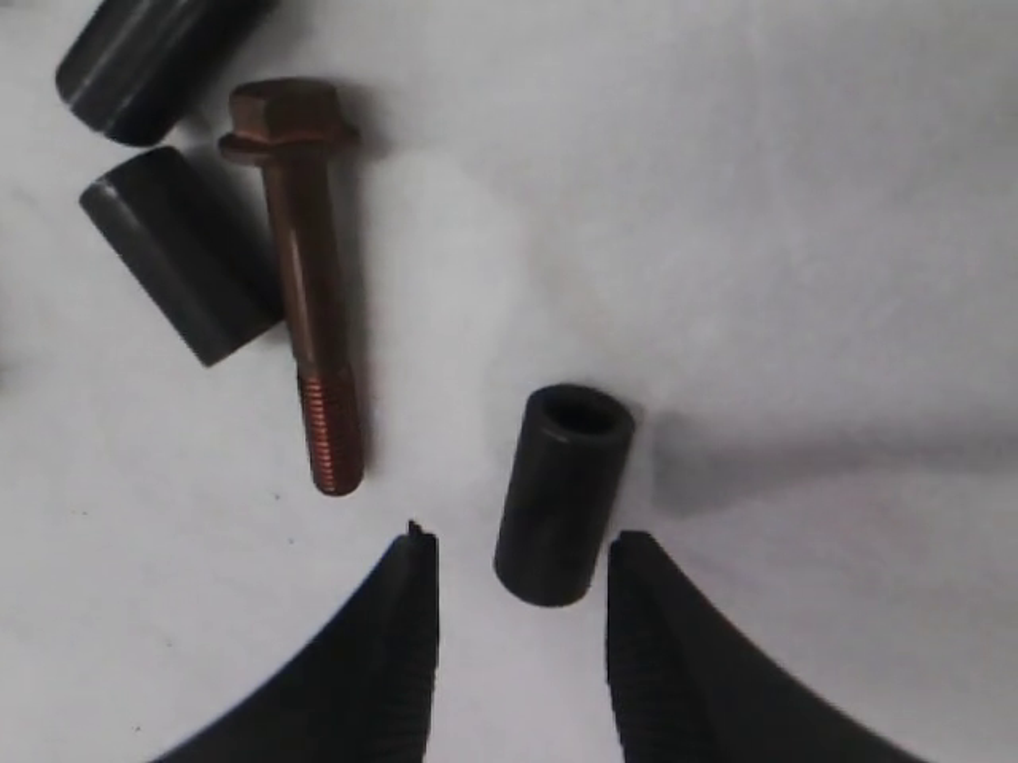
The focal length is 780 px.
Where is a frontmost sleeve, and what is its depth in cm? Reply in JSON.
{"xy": [560, 495], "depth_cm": 12.6}
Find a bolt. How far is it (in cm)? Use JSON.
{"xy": [306, 286], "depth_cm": 13.3}
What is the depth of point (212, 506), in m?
0.169
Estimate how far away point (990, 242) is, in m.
0.111
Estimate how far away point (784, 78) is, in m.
0.110
